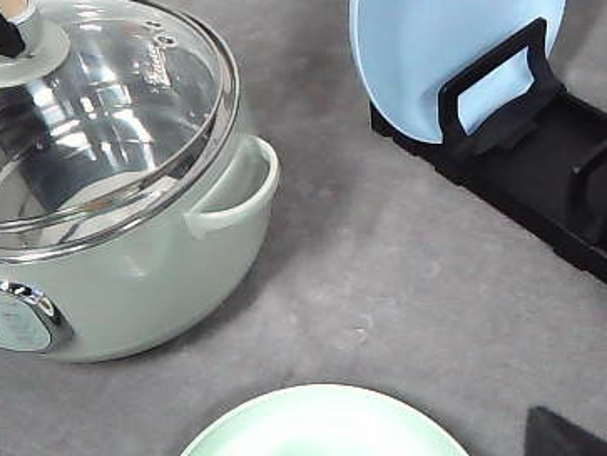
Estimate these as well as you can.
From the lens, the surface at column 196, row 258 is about 457 millimetres away.
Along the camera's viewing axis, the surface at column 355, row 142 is 622 millimetres out.
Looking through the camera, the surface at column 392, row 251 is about 550 millimetres away.
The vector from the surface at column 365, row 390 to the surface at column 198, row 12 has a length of 461 millimetres.
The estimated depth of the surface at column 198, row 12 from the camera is 762 millimetres.
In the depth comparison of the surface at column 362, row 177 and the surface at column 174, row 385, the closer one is the surface at column 174, row 385.
